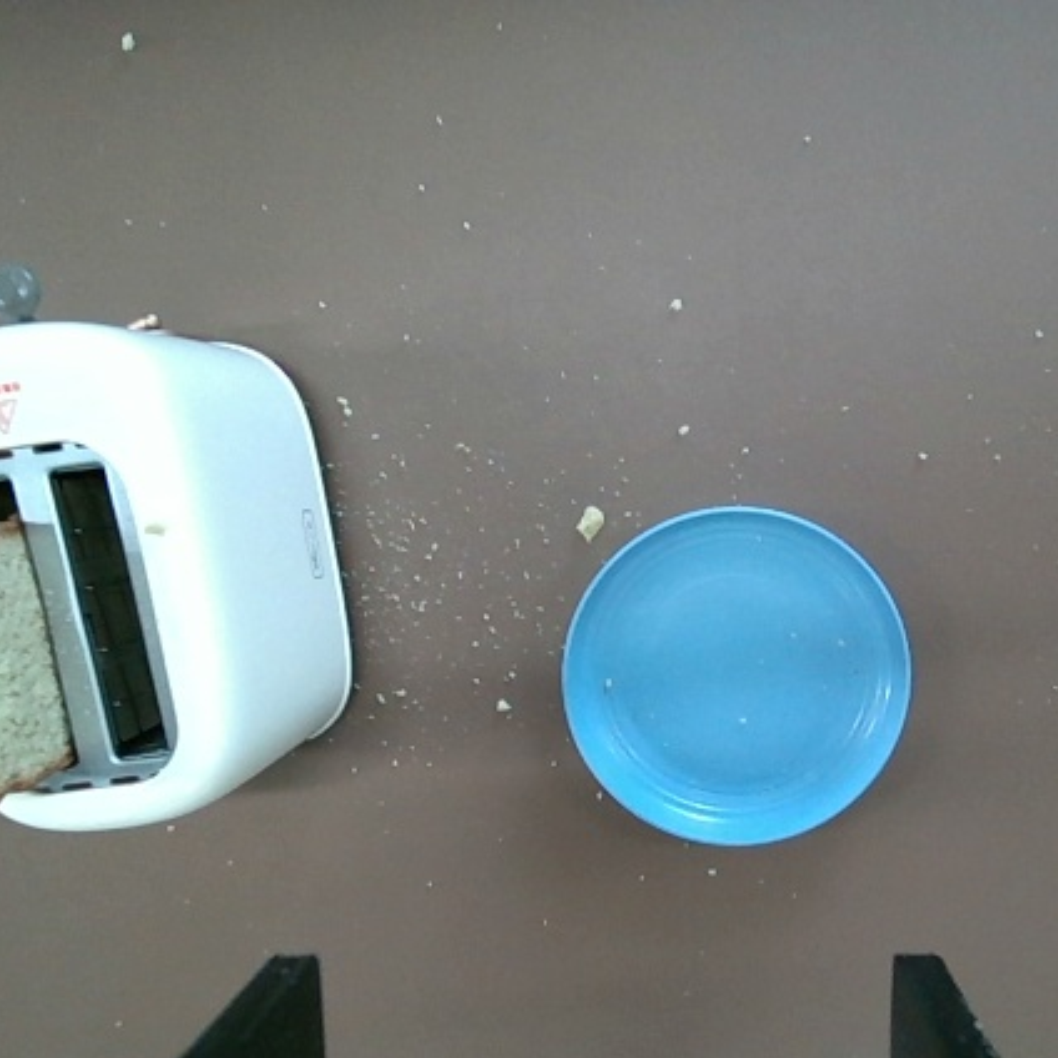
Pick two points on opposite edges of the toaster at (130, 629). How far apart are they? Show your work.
Real size ≈ 21.5 cm
Edge pixels: (75, 323), (165, 819)
Apparent size = √((165 - 75)² + (819 - 323)²) = 504 px
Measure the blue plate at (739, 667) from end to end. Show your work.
Real size ≈ 19.7 cm
Edge pixels: (616, 556), (858, 798)
Apparent size = √((858 - 616)² + (798 - 556)²) = 342 px
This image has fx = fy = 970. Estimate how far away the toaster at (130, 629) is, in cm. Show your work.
Distance from the camera = focal length · real size / apparent size = 970 · 21.5 / 504 = 41.4 cm
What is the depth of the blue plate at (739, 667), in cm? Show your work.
Distance from the camera = focal length · real size / apparent size = 970 · 19.7 / 342 = 55.9 cm
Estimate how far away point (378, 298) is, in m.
0.54
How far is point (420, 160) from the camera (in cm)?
52.9
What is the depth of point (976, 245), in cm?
53.1
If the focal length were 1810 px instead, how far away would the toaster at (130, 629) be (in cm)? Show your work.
Distance from the camera = focal length · real size / apparent size = 1810 · 21.5 / 504 = 77.2 cm
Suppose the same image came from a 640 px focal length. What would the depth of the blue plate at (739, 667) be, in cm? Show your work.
Distance from the camera = focal length · real size / apparent size = 640 · 19.7 / 342 = 36.9 cm
